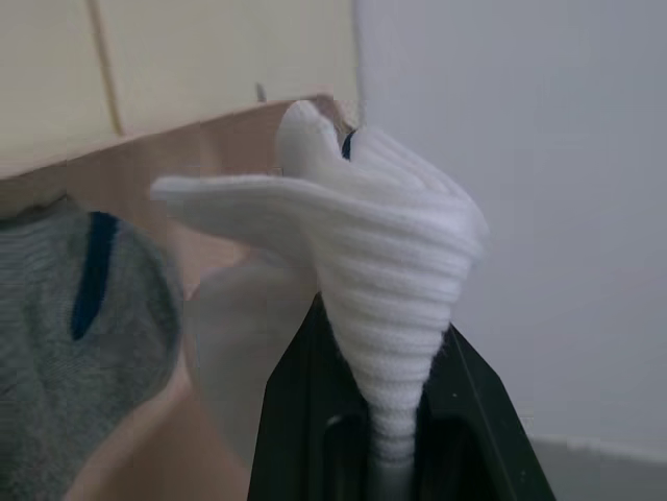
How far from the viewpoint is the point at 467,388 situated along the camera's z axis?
0.192ft

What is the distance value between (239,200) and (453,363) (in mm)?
45

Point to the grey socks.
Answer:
[78,314]

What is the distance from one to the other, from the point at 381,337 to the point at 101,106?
0.627 feet

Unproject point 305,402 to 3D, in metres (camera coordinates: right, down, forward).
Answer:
(-0.004, 0.021, 0.057)

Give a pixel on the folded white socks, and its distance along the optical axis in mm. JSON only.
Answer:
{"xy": [380, 271], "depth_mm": 57}

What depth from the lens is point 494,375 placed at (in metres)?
0.062

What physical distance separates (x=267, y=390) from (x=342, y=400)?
0.012 m

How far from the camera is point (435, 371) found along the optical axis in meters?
0.061

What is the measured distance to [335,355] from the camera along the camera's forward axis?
0.062 m

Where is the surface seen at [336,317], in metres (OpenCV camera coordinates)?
(0.001, 0.010, 0.061)

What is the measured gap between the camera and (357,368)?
0.193 ft

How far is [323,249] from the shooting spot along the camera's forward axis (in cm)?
6.2

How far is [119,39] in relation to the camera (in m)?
0.195

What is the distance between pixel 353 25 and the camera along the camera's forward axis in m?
0.488

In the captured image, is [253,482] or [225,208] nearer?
[253,482]
